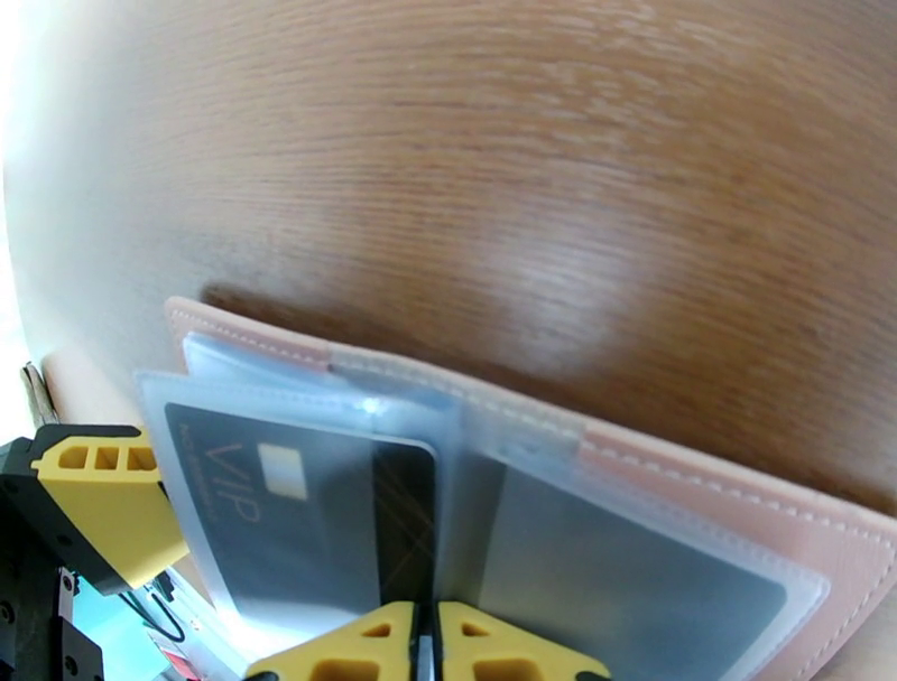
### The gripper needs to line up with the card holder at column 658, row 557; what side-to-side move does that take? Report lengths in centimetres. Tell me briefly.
2.9 cm to the right, more or less.

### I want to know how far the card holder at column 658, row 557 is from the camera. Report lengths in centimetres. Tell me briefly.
I'd estimate 5.9 cm.

